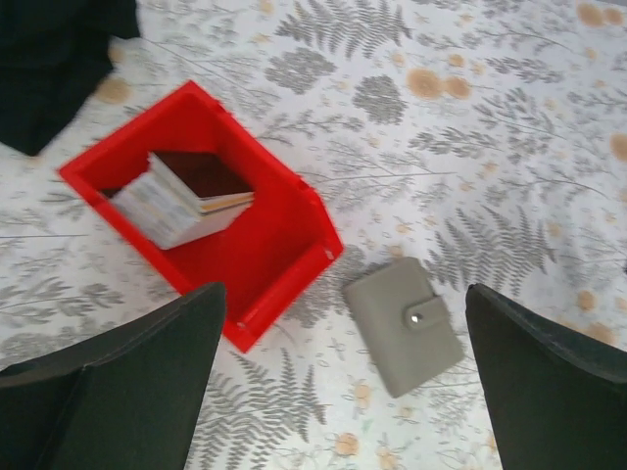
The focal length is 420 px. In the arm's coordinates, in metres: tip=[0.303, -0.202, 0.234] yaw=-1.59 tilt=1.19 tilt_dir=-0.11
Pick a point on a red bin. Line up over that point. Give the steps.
Red bin: at (268, 255)
Going straight down, the gripper lands at: (290, 339)
Error right in the image ≈ -0.023 m
Error up in the image ≈ 0.073 m
Image right, in the arm's axes = (cos(yaw), sin(yaw)) = (cos(-1.59), sin(-1.59)) = (-0.019, -1.000)
Image up, in the arm's axes = (-sin(yaw), cos(yaw)) = (1.000, -0.019)
Move = error right × image right + error up × image up = -0.023 × (-0.019, -1.000) + 0.073 × (1.000, -0.019) = (0.073, 0.022) m
Target = tip + move = (0.303, -0.202) + (0.073, 0.022) = (0.376, -0.180) m
Distance to move = √(0.073² + 0.022²) = 0.076 m
Lined up before the move (within 0.02 m)? 0.076 ≥ 0.02, so no
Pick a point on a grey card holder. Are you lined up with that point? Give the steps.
Grey card holder: at (398, 310)
Going straight down, the gripper lands at: (290, 339)
Error right in the image ≈ 0.091 m
Error up in the image ≈ 0.025 m
Image right, in the arm's axes = (cos(yaw), sin(yaw)) = (cos(-1.59), sin(-1.59)) = (-0.019, -1.000)
Image up, in the arm's axes = (-sin(yaw), cos(yaw)) = (1.000, -0.019)
Move = error right × image right + error up × image up = 0.091 × (-0.019, -1.000) + 0.025 × (1.000, -0.019) = (0.023, -0.091) m
Target = tip + move = (0.303, -0.202) + (0.023, -0.091) = (0.326, -0.293) m
Distance to move = √(0.023² + (-0.091)²) = 0.094 m
Lined up (within 0.02 m)? 0.094 ≥ 0.02, so no
